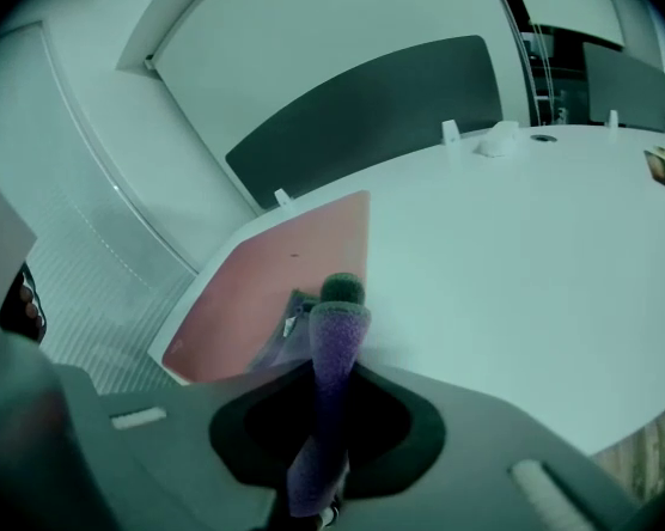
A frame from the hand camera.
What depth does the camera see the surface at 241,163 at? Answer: 21.2 inches
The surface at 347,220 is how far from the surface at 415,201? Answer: 4.8 inches
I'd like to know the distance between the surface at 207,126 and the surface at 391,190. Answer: 34.7 inches
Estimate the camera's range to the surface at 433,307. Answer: 5.8 inches
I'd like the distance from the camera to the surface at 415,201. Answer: 10.8 inches
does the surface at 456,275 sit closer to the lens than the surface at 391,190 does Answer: yes
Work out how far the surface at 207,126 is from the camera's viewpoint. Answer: 24.2 inches
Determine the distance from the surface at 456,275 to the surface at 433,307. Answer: 1.7 inches
